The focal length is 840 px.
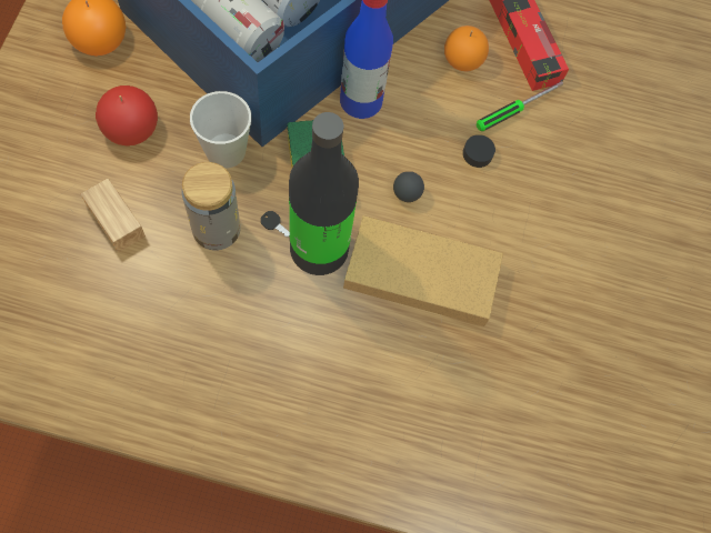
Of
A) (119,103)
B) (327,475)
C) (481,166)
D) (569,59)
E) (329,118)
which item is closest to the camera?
(329,118)

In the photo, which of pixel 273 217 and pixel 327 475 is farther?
pixel 273 217

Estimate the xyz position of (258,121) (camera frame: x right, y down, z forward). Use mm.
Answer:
(-124, -186, 1075)

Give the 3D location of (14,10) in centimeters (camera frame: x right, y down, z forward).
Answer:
(-89.4, -67.2, 220.6)

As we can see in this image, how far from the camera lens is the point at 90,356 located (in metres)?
1.01

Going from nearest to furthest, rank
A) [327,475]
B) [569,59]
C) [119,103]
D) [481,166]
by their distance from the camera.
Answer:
[327,475], [119,103], [481,166], [569,59]

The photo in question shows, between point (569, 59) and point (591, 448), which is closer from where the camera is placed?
point (591, 448)

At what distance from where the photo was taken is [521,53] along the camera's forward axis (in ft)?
3.91

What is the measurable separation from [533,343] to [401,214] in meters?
0.24

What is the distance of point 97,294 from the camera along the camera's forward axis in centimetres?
103.9

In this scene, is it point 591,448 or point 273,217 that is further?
point 273,217

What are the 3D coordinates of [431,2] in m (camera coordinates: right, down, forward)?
(0.109, -0.377, 1.200)

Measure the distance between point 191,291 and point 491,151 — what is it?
439 mm

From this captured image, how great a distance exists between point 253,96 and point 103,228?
247 millimetres

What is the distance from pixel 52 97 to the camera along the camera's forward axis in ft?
3.73

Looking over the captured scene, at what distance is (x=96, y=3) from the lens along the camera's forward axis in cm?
110.8

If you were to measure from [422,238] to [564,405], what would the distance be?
10.64 inches

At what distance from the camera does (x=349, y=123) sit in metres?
1.15

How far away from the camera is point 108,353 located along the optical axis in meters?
1.01

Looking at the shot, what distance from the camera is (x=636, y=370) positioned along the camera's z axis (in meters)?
1.05

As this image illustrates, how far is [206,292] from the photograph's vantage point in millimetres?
1050

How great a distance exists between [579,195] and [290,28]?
18.51 inches

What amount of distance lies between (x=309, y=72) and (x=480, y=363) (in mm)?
426
